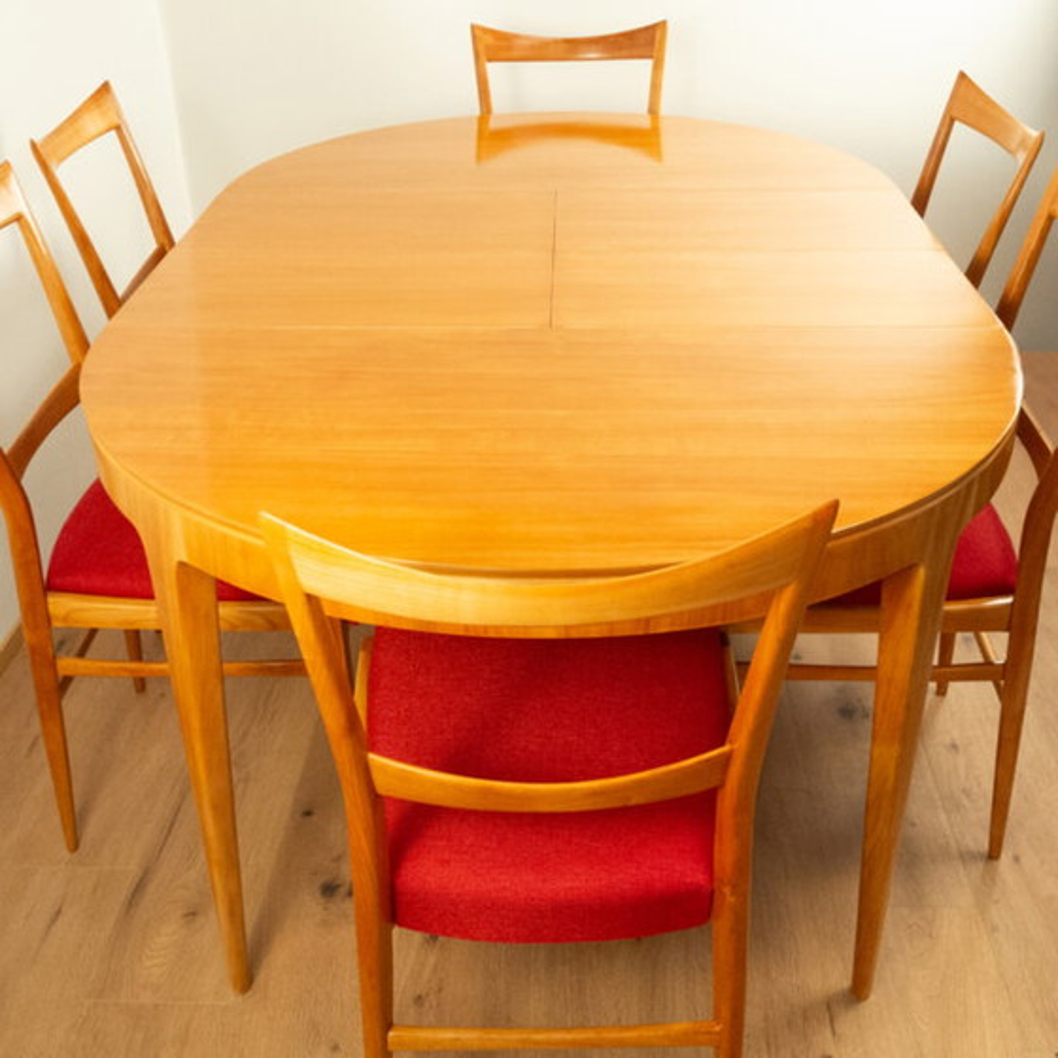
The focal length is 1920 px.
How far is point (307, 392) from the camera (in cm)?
237.2
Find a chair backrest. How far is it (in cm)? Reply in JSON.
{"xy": [528, 616], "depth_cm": 179.5}
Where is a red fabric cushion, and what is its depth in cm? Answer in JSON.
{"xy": [539, 747], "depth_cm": 222.2}
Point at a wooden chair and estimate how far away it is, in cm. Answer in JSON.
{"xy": [70, 144], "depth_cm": 301.3}
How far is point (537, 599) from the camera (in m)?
1.787
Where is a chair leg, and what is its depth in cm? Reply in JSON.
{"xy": [55, 741], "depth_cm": 268.9}
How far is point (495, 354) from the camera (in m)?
2.459
